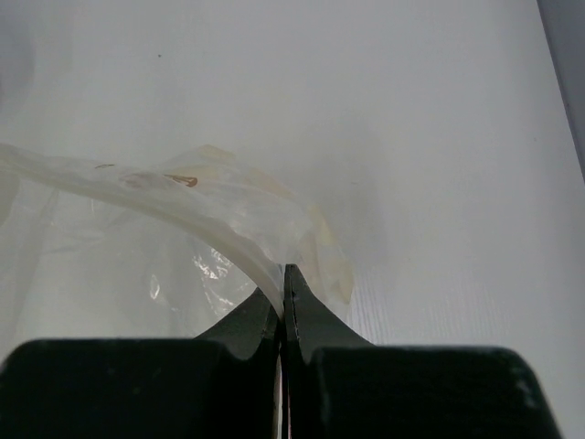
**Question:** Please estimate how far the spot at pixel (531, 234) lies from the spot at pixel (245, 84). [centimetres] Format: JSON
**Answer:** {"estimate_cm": 34.7}

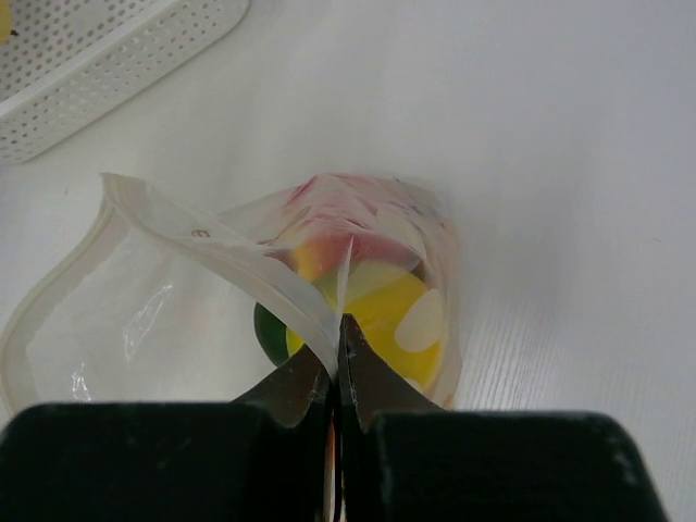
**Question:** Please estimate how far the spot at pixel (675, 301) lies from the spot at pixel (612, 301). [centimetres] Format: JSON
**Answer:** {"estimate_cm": 4.4}

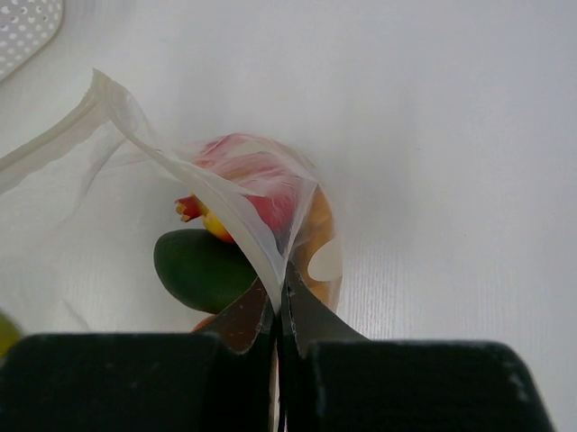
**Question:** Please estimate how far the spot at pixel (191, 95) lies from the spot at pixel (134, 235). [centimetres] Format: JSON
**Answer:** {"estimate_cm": 14.9}

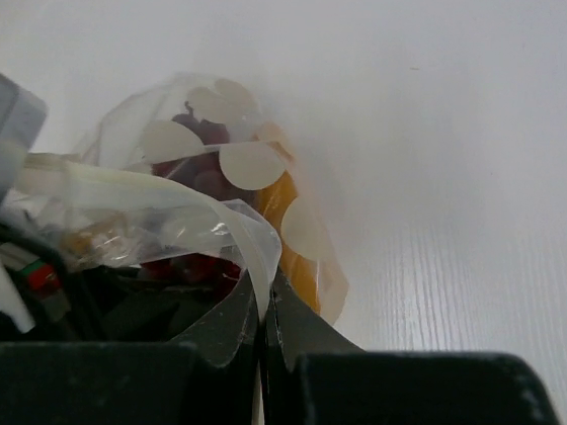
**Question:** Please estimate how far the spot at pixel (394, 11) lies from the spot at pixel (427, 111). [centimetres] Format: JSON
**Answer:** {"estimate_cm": 8.4}

